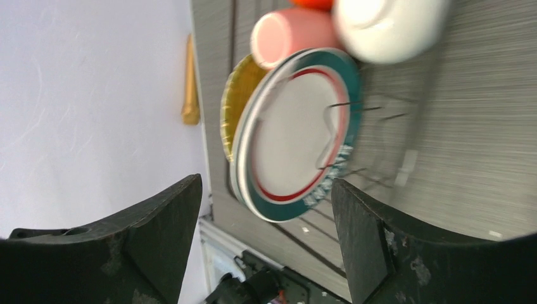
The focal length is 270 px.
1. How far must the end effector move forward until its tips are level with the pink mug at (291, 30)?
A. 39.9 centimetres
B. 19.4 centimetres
B
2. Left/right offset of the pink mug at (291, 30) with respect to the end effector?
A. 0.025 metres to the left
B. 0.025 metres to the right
B
